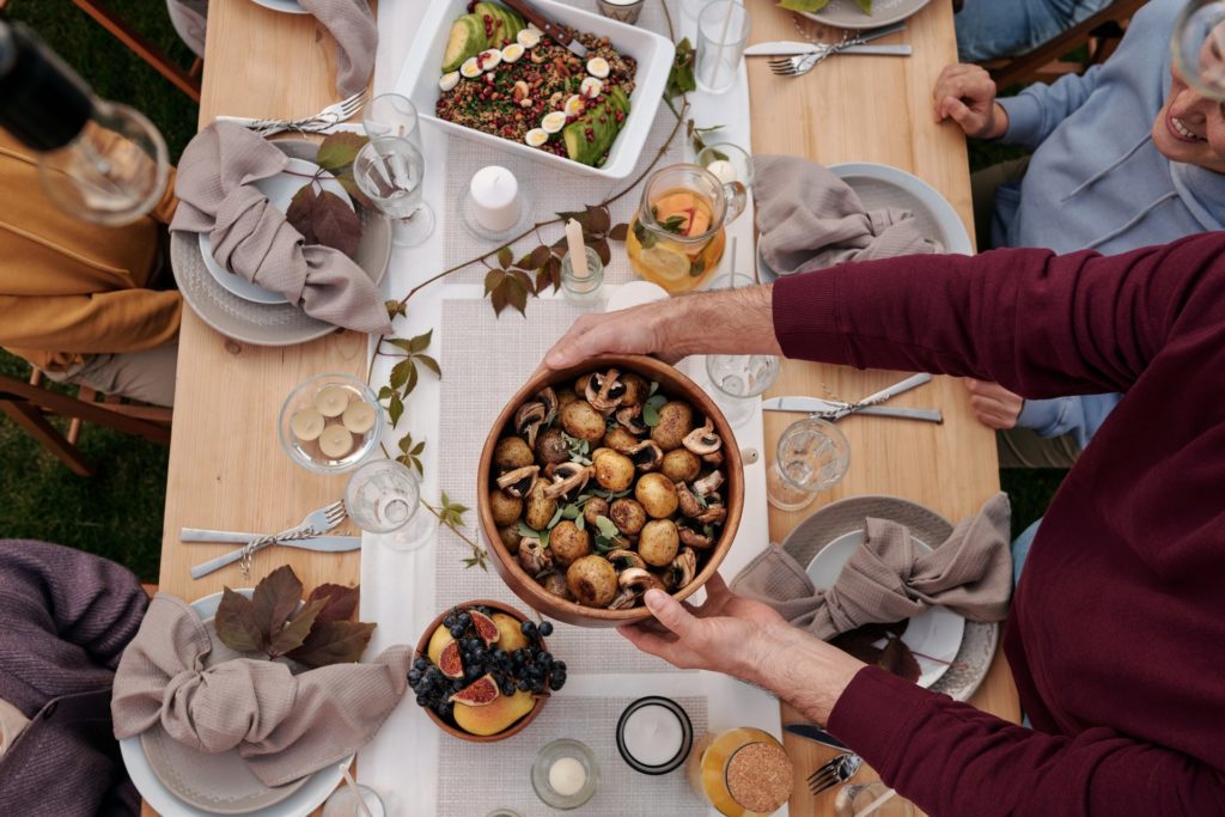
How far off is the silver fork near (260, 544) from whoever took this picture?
About 1.35 meters.
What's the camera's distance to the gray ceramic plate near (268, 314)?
About 1.40 meters.
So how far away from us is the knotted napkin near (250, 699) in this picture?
About 1.24 meters.
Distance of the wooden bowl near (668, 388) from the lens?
About 1.21 meters.
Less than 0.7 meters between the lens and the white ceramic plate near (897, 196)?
No.
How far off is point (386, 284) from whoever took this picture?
About 1.45 meters.
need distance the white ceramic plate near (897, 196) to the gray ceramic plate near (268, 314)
About 0.81 meters.
